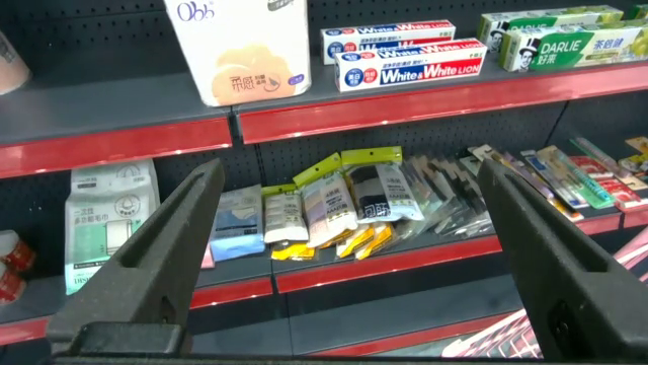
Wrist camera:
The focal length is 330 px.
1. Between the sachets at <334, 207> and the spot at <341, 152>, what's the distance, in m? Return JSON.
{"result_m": 0.169}
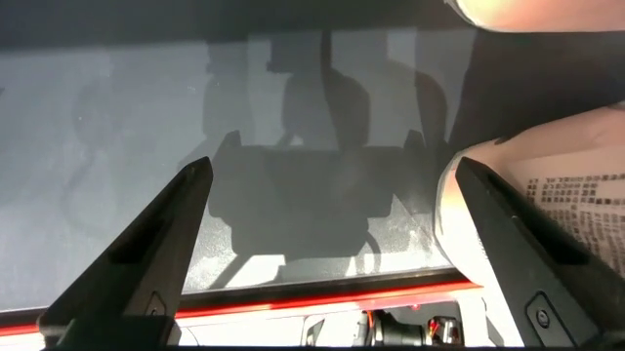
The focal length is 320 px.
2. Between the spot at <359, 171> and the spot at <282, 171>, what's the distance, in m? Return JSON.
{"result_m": 0.041}
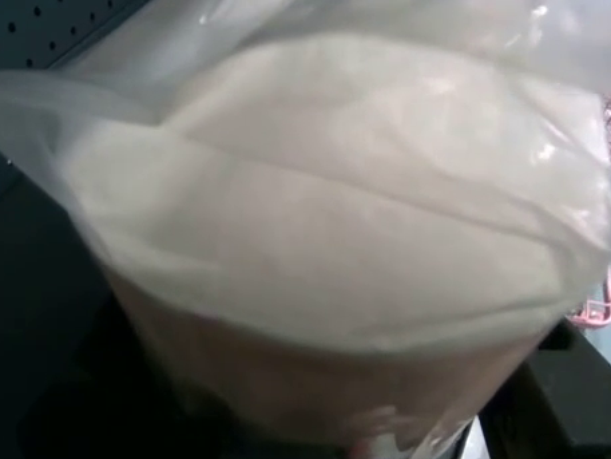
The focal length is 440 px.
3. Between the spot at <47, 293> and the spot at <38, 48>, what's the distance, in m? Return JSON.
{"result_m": 0.169}
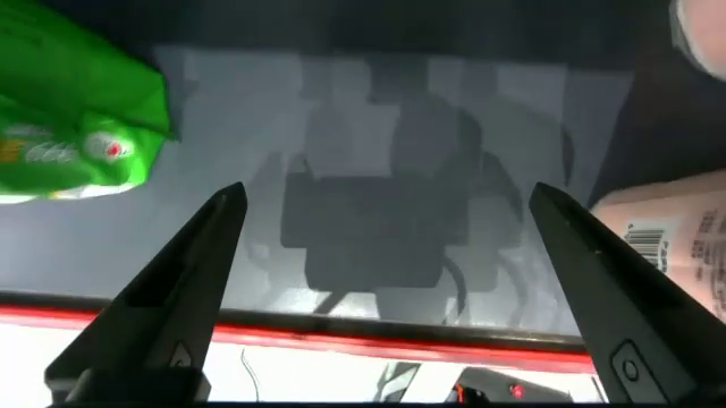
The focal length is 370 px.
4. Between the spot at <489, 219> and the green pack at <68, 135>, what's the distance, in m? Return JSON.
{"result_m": 0.180}
